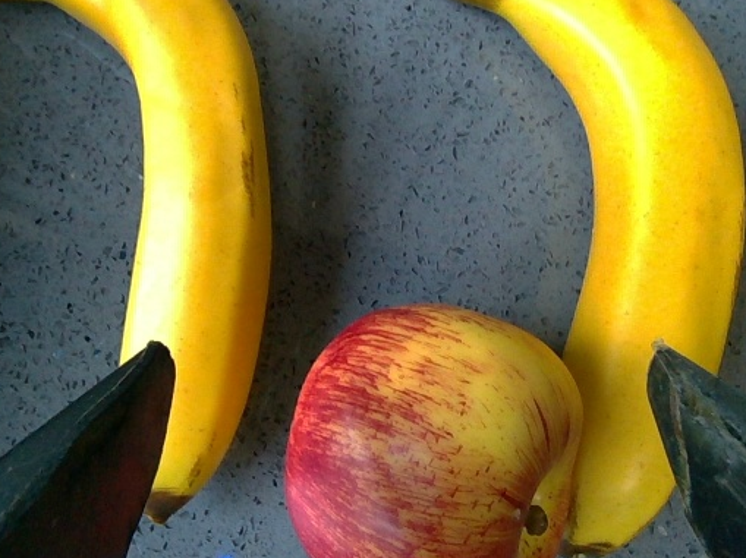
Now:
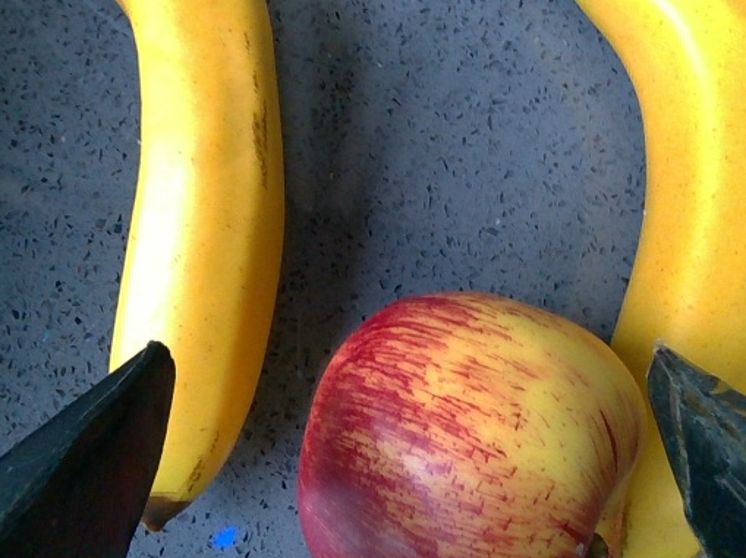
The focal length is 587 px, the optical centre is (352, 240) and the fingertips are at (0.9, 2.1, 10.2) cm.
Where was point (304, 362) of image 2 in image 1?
[291, 371]
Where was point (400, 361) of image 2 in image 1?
[368, 362]
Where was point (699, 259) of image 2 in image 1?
[634, 271]
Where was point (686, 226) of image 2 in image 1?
[623, 242]
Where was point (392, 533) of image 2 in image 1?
[361, 505]
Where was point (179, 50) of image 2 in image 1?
[177, 99]
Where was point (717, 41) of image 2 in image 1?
[645, 81]
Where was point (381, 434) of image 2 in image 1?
[352, 424]
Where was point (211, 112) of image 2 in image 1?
[205, 152]
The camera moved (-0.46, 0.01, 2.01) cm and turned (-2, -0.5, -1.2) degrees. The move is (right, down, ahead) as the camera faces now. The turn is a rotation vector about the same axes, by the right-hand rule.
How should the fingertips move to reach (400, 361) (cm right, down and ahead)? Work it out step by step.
Match in image 1: (368, 362)
Lens distortion: small
With the camera's turn undone = (368, 362) rotated by (2, 0.5, 1.2) degrees = (371, 341)
Parallax in x = 371 − 400 = -29 px
Pixels from centre = 371 − 352 = 19 px
Depth = (focal length × move right − pixels from centre × move ahead) / parallax = (587 × (-0.46) − 19 × 2.01) / (-29) = (-270.02 − 38.19) / (-29) = -308.21 / (-29) = 10.6 cm
Right of the camera = (x − centre x) × depth / focal length = (400 − 352) × 10.6 / 587 = 0.9 cm
Down from the camera = (y − centre y) × depth / focal length = (361 − 240) × 10.6 / 587 = 2.2 cm
Offset = (right, down, depth) − fingertips = (0.9, 2.2, 10.6) − (0.9, 2.1, 10.2) = (0.0, 0.1, 0.4) cm
Is that point where the fingertips would close? yes
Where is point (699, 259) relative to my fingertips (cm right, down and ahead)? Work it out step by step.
Match in image 1: (634, 271)
Lens distortion: small
With the camera's turn undone = (634, 271) rotated by (2, 0.5, 1.2) degrees = (639, 257)
Parallax in x = 639 − 699 = -60 px
Pixels from centre = 639 − 352 = 287 px
Depth = (focal length × move right − pixels from centre × move ahead) / parallax = (587 × (-0.46) − 287 × 2.01) / (-60) = (-270.02 − 576.87) / (-60) = -846.89 / (-60) = 14.1 cm
Right of the camera = (x − centre x) × depth / focal length = (699 − 352) × 14.1 / 587 = 8.3 cm
Down from the camera = (y − centre y) × depth / focal length = (259 − 240) × 14.1 / 587 = 0.5 cm
Offset = (right, down, depth) − fingertips = (8.3, 0.5, 14.1) − (0.9, 2.1, 10.2) = (7.4, -1.6, 3.9) cm
Is that point where the fingertips would close? no
